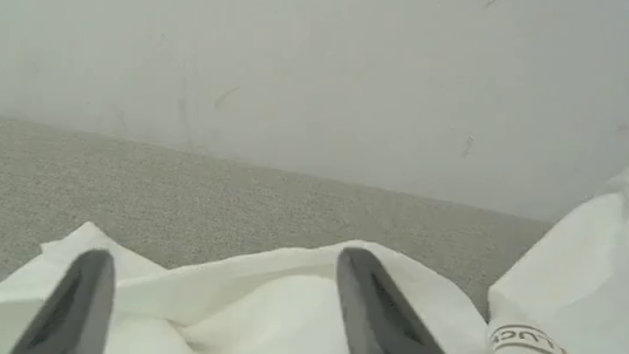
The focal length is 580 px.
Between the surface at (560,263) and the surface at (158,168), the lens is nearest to the surface at (560,263).
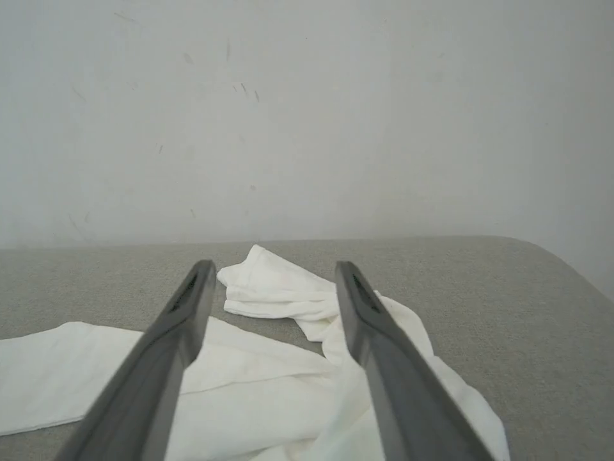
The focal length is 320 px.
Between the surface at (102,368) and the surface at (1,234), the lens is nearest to the surface at (102,368).
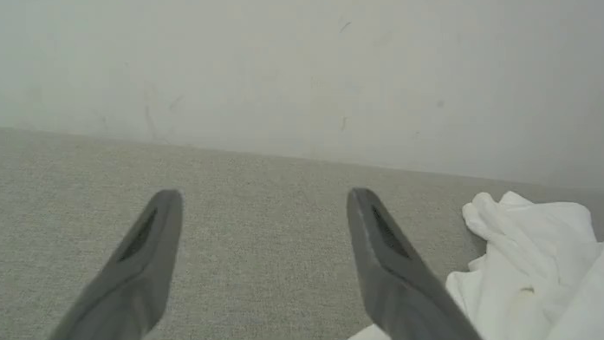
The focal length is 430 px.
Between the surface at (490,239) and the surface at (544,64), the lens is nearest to the surface at (490,239).
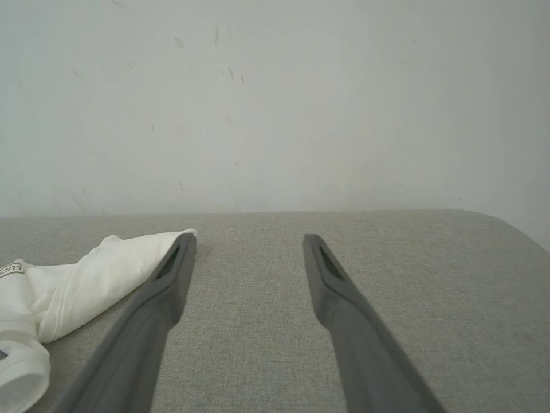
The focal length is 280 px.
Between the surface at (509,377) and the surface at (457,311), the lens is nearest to the surface at (509,377).
